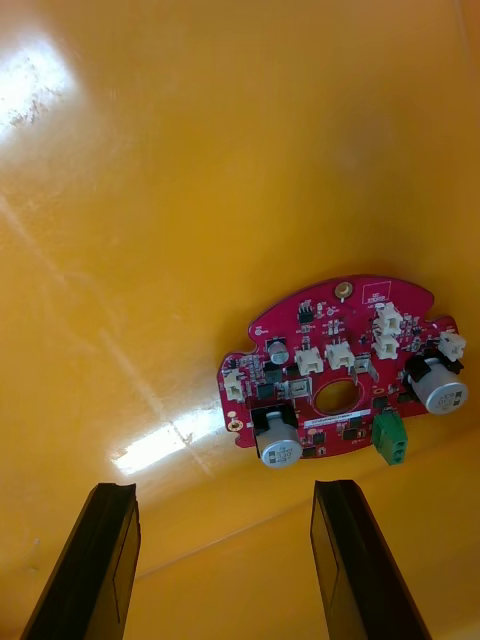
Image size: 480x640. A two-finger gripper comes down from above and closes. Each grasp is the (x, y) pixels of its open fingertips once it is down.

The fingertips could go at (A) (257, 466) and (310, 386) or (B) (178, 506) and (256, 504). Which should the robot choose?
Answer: A

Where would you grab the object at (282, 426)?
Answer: [[227, 441], [323, 414]]

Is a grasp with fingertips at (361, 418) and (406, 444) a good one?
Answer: No

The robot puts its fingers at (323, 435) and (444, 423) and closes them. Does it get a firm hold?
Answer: Yes

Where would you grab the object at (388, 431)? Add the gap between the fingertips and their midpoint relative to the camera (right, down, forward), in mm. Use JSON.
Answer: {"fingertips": [[349, 435], [419, 428]], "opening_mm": 31, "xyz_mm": [65, 51, 164]}

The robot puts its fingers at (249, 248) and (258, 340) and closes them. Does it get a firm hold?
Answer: No

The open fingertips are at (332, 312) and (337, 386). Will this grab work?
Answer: Yes

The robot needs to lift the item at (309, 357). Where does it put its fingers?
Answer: [[321, 321], [323, 384]]

